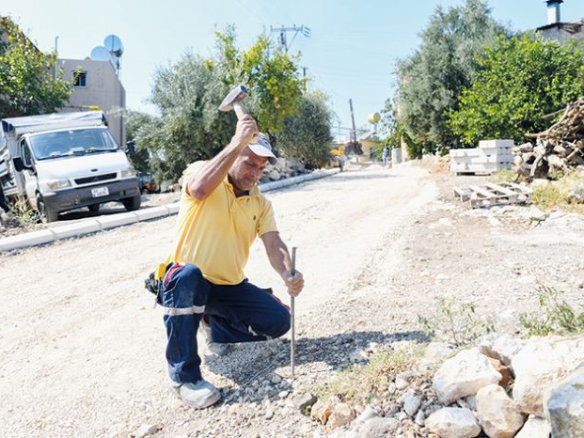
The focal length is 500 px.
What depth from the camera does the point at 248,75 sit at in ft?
57.5

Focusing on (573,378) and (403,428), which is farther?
(403,428)

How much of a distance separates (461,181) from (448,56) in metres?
11.6

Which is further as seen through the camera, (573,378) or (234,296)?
(234,296)

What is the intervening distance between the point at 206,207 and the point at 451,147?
21.2 meters

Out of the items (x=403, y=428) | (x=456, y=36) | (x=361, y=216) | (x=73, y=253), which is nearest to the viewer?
(x=403, y=428)

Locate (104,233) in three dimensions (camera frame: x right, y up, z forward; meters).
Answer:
(-3.25, -0.25, 8.55)

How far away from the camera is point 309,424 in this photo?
8.39 ft

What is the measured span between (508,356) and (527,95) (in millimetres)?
14986

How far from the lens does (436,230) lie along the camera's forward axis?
7271mm

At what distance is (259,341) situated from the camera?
360 centimetres

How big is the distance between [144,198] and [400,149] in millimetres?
23358

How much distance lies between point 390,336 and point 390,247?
125 inches

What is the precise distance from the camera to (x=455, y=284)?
4.67 metres

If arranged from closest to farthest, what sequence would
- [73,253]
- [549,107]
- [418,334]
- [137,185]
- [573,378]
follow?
[573,378] → [418,334] → [73,253] → [137,185] → [549,107]

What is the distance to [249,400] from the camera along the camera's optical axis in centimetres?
289

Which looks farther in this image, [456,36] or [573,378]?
[456,36]

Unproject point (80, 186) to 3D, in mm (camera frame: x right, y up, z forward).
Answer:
(-4479, 686, 10427)

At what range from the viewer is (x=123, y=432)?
108 inches

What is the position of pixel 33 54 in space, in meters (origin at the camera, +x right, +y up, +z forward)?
(-9.68, 6.18, 18.40)

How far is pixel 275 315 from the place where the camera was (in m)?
3.35

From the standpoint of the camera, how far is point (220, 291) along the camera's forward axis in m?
3.26

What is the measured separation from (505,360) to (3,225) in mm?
9036
